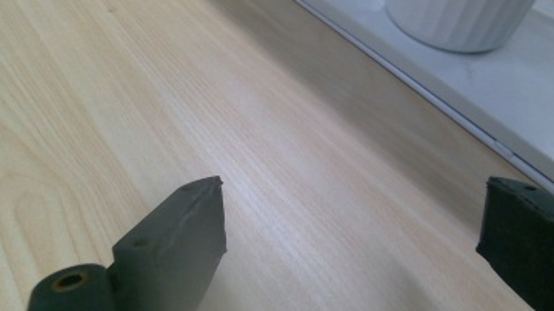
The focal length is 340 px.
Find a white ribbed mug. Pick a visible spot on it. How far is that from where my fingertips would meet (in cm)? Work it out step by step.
Where the fingertips would meet: pixel (349, 193), depth ~ 11.2 cm
White ribbed mug: pixel (465, 20), depth ~ 16.8 cm
Ahead = object depth - fingertip depth = 16.8 - 11.2 = 5.6 cm
Right of the fingertips ~ 6.4 cm
Down from the fingertips ~ -8.4 cm
Total distance = sqrt(ahead**2 + right**2 + down**2) = sqrt(5.6**2 + 6.4**2 + (-8.4)**2) = 12.0 cm
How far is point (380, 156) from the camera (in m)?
0.160
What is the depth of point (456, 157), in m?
0.165
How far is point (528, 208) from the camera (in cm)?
7.9
